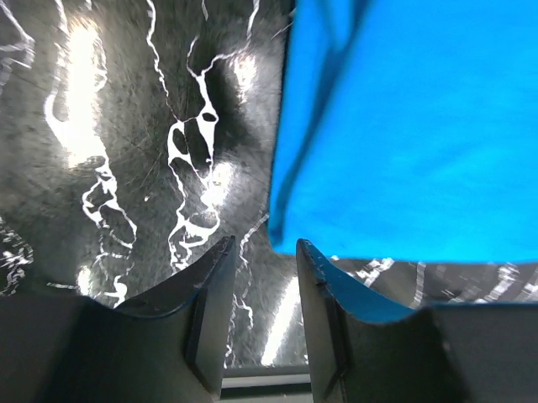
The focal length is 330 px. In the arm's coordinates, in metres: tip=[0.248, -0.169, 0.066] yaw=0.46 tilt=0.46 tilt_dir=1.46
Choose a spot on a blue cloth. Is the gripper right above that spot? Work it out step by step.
Blue cloth: at (406, 155)
Where the gripper would land: (243, 196)
Error right in the picture ≈ 0.087 m
Error up in the picture ≈ 0.028 m
Picture right, in the arm's axes = (cos(yaw), sin(yaw)) = (cos(0.46), sin(0.46)) = (0.896, 0.444)
Picture up, in the arm's axes = (-sin(yaw), cos(yaw)) = (-0.444, 0.896)
Move = error right × picture right + error up × picture up = 0.087 × (0.896, 0.444) + 0.028 × (-0.444, 0.896) = (0.066, 0.064) m
Goal = tip + move = (0.248, -0.169) + (0.066, 0.064) = (0.314, -0.105) m
Distance to move = √(0.066² + 0.064²) = 0.092 m
Lined up (within 0.02 m)? 0.092 ≥ 0.02, so no
